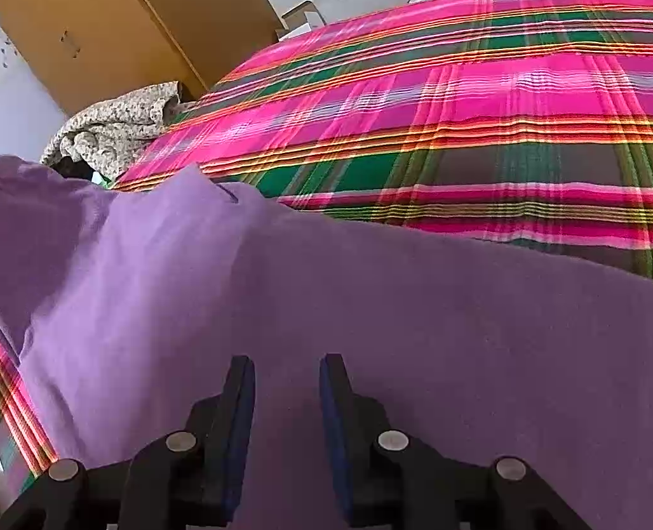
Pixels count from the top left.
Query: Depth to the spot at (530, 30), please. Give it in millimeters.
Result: 296
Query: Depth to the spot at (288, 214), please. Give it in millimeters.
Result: 213
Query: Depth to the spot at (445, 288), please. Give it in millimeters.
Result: 138
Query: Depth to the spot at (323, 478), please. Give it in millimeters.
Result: 115
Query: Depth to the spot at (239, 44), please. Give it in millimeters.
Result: 1166
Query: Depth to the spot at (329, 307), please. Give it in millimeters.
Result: 158
